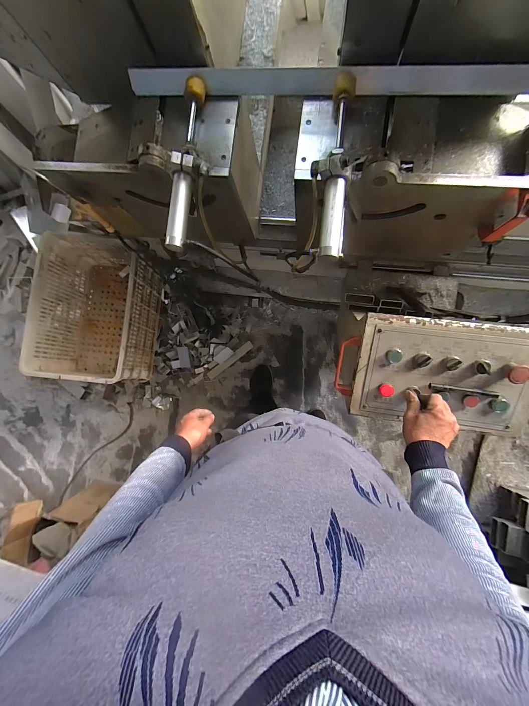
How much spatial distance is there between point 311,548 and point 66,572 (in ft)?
0.878

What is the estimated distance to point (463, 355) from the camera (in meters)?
0.549

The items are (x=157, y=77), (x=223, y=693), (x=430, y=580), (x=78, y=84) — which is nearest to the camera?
(x=223, y=693)

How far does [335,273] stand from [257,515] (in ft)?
3.530

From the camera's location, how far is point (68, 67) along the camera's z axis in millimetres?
584

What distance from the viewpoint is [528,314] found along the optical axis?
3.495 ft

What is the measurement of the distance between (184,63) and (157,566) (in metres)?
0.786

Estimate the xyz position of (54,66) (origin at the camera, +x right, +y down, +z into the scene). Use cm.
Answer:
(-43.7, -59.4, 58.1)

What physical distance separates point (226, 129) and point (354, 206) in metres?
0.300

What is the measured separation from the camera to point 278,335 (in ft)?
4.451

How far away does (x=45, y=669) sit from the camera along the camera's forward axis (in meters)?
0.143

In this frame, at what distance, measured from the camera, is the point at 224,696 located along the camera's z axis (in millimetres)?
123

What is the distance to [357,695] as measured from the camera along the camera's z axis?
0.396 ft

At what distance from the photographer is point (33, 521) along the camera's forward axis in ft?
3.902

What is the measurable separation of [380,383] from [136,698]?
56.1cm

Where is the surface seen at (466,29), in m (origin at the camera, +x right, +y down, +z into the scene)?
(0.314, -0.503, 0.436)

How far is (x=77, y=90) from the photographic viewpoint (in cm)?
63.6

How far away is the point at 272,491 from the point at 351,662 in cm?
12.4

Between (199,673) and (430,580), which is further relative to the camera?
(430,580)

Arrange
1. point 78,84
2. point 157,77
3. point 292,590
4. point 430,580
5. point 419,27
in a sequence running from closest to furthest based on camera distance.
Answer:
point 292,590 < point 430,580 < point 419,27 < point 157,77 < point 78,84

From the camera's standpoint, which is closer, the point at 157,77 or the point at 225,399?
the point at 157,77

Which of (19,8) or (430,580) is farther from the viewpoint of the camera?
(19,8)

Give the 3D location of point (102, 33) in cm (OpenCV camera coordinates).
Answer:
(-29.9, -58.9, 51.6)
